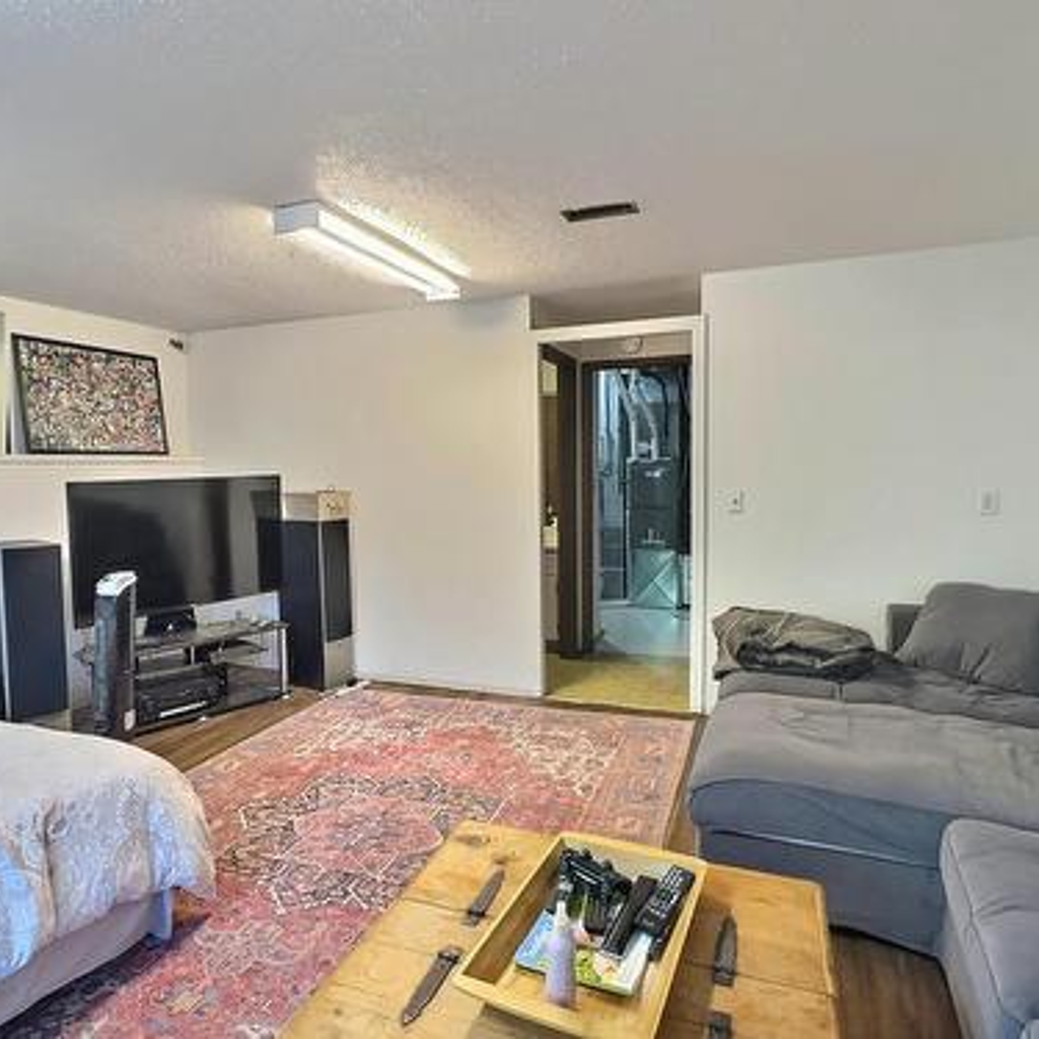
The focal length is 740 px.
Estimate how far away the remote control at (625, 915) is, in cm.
145.9
